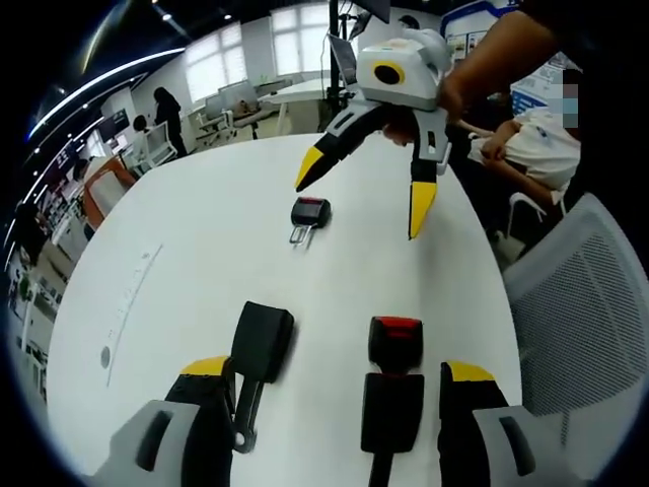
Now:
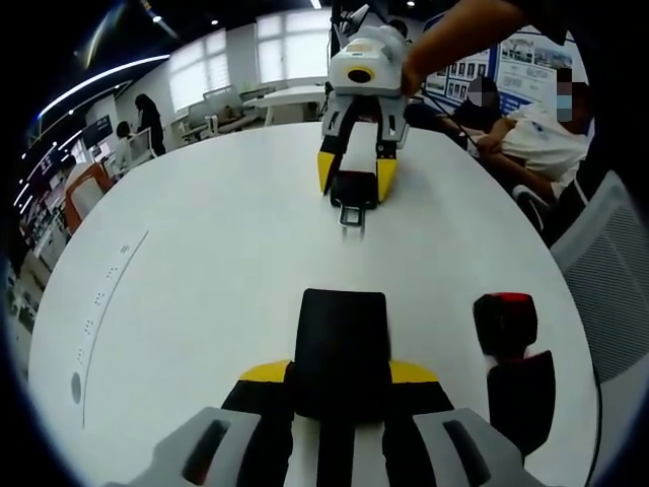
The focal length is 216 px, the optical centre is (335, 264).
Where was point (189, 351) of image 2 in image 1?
[190, 328]
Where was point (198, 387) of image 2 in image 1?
[193, 349]
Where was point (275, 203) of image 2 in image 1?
[254, 227]
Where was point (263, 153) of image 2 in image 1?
[256, 173]
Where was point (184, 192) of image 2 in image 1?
[192, 208]
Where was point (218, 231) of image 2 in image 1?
[214, 248]
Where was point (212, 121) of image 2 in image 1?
[227, 115]
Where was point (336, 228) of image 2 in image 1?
[290, 251]
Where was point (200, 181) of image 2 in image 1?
[205, 198]
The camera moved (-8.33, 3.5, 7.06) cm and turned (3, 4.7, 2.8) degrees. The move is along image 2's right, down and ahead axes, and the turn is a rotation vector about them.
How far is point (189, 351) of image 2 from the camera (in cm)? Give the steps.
Same point in image 1: (190, 328)
Lens distortion: too large to triangulate
Depth by eye ≈ 12.1 cm
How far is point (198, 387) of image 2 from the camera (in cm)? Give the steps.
Same point in image 1: (193, 349)
Lens distortion: too large to triangulate
Depth by eye ≈ 10.6 cm
